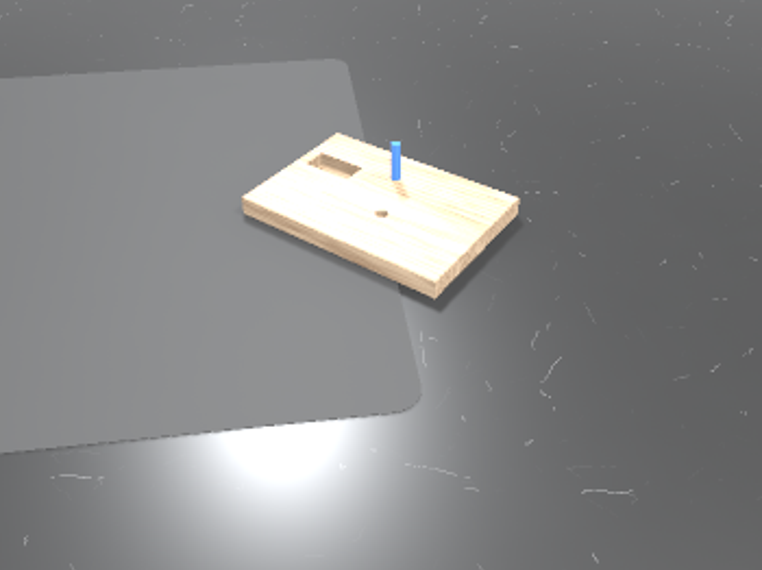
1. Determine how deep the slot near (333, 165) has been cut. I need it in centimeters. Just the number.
0.6
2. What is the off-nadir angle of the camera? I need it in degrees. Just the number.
50
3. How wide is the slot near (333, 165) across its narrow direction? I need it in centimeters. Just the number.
1.2
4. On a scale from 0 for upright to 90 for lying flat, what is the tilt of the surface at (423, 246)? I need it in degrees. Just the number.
90
